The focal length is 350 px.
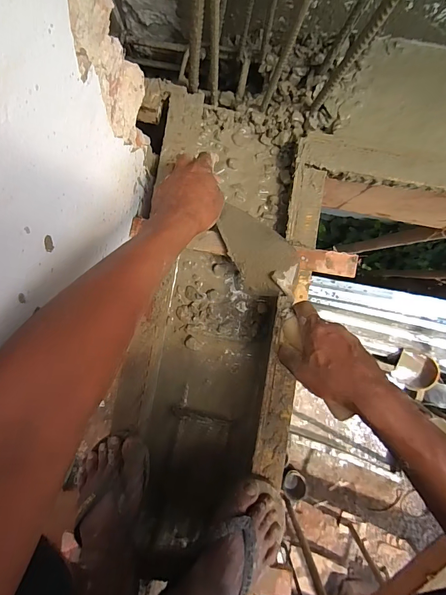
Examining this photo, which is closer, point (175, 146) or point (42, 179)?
point (42, 179)

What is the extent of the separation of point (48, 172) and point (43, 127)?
3.6 centimetres

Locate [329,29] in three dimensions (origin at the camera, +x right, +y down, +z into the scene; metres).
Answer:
(0.175, -0.445, 0.565)

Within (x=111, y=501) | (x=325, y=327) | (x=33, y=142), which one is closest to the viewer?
(x=33, y=142)

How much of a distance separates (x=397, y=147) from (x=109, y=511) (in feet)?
2.224

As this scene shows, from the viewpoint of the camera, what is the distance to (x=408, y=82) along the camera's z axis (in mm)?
577

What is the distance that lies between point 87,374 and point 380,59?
663 millimetres

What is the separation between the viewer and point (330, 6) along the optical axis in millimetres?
523

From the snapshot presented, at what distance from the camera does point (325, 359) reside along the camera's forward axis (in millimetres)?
377

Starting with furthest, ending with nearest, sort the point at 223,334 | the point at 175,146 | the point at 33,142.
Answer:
the point at 223,334, the point at 175,146, the point at 33,142

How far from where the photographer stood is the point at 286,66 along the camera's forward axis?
58.6 cm

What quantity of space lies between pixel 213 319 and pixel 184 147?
0.924 feet

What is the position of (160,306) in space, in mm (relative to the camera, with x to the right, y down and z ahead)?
(-98, 14, 537)

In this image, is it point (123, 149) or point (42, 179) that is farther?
point (123, 149)

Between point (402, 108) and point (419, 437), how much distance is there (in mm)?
512

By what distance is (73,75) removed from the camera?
0.856 feet

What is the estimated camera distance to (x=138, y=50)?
0.685 metres

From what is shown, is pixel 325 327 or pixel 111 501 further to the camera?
pixel 111 501

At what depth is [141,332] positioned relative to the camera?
53.5 centimetres

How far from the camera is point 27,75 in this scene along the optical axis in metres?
0.205

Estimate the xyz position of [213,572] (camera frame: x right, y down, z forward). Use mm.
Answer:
(-16, 353, 484)

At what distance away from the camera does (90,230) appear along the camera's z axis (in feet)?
1.214

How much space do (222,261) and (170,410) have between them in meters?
0.265
